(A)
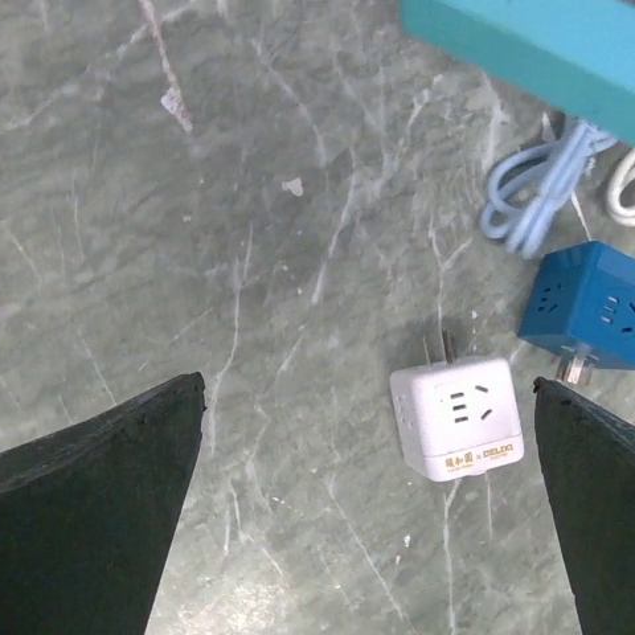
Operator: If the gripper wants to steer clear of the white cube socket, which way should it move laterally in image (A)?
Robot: left
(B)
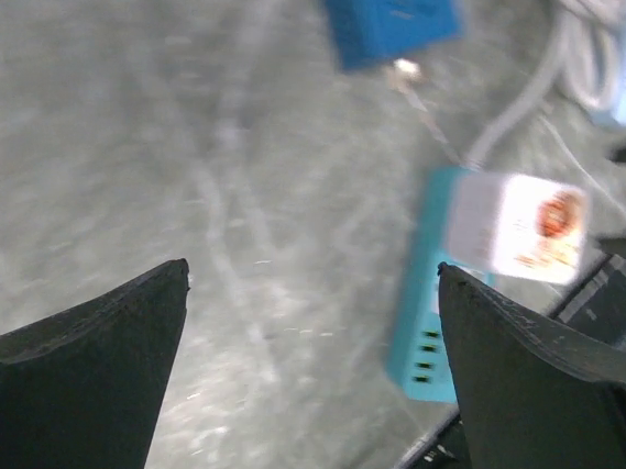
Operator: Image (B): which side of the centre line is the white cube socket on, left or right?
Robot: right
